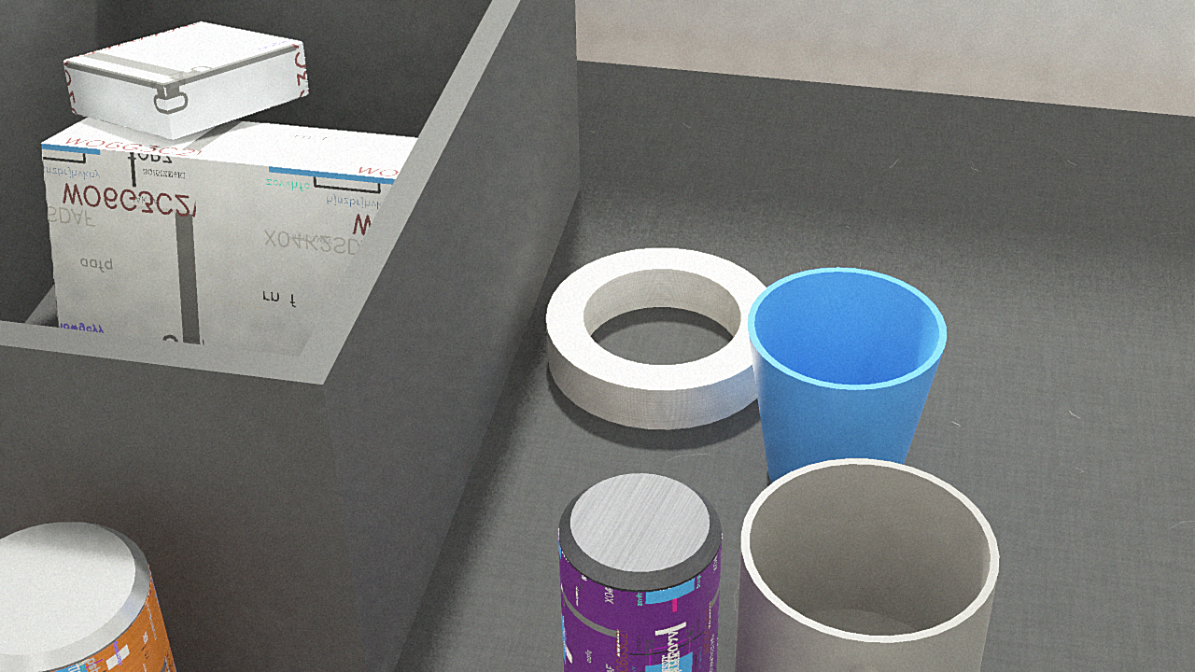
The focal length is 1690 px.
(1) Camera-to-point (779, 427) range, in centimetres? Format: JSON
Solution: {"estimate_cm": 71.2}
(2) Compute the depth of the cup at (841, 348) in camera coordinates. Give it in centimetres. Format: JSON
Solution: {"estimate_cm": 75.6}
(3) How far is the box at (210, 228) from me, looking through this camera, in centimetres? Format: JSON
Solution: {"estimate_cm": 77.6}
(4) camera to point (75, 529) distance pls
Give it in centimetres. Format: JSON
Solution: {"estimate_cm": 56.3}
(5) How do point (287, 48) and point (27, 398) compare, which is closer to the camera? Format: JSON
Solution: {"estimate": "point (27, 398)"}
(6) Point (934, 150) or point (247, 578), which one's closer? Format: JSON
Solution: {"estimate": "point (247, 578)"}
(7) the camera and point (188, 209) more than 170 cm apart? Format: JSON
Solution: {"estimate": false}
